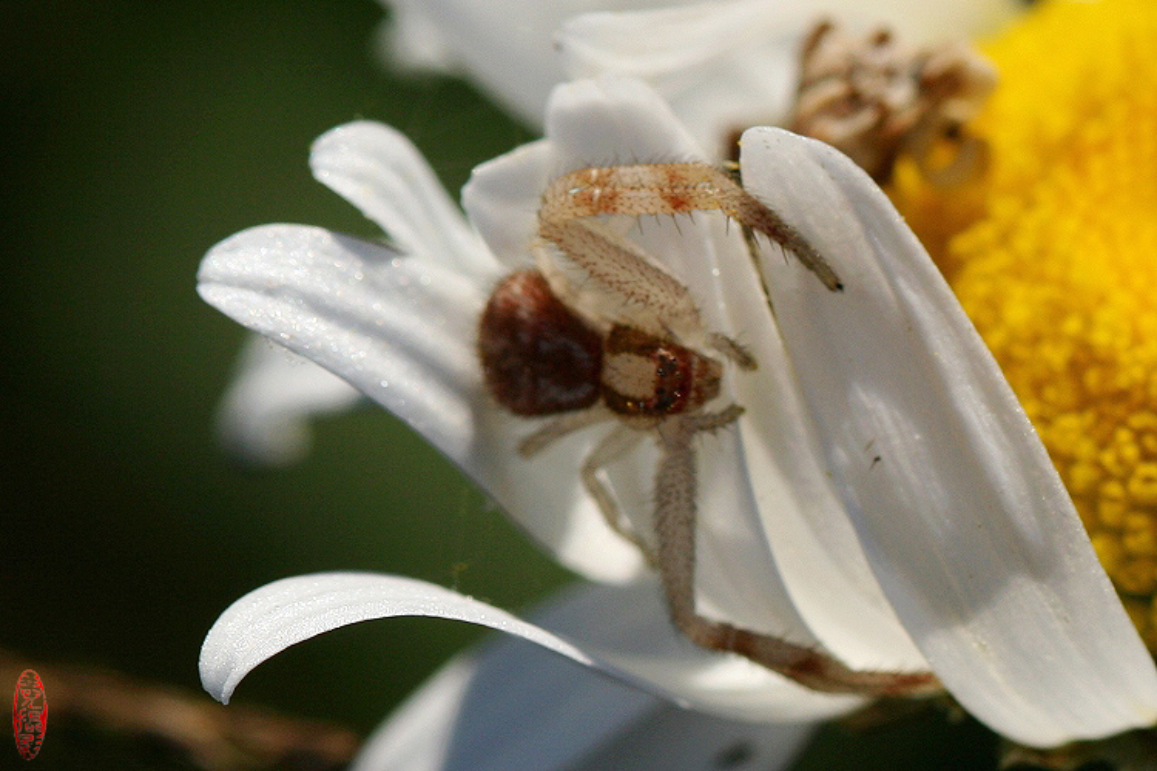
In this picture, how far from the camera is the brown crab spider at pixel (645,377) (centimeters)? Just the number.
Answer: 4.7
